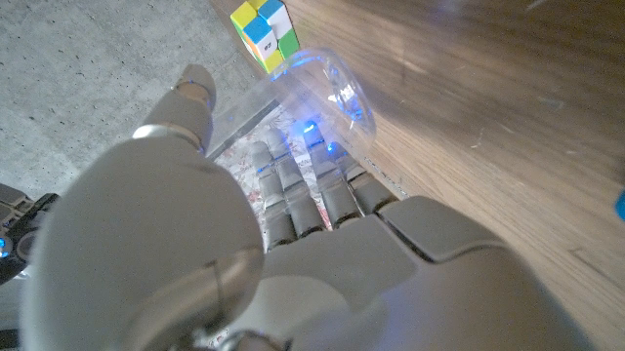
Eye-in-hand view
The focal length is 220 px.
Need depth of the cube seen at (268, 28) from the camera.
~23.1 cm
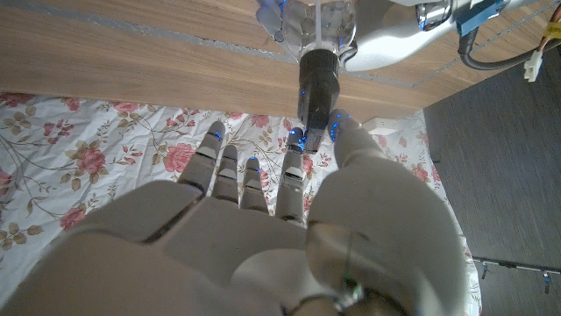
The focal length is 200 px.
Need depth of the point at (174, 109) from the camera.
~56.9 cm
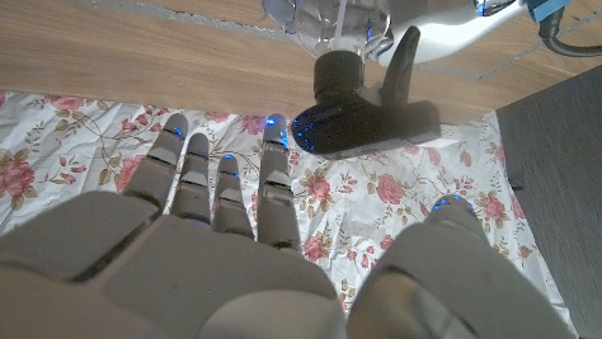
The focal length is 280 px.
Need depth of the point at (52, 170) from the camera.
~47.0 cm
